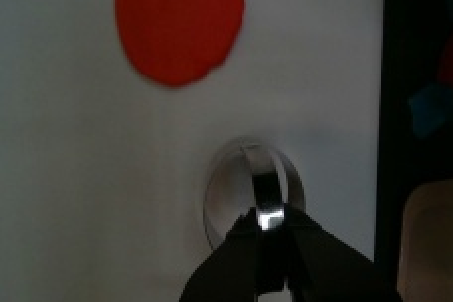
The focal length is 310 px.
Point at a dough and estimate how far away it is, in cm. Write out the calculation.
Position in the image: (179, 6)
Edge pixels: (116, 8), (243, 8)
Span in the image = 243 − 116 = 127 px
Real span ≈ 8.3 cm
Distance = focal length × real span ÷ span in the image = 310 × 8.3 ÷ 127 = 20.3 cm
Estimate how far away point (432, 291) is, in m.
0.241
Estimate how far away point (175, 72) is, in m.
0.208
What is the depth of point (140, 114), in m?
0.212
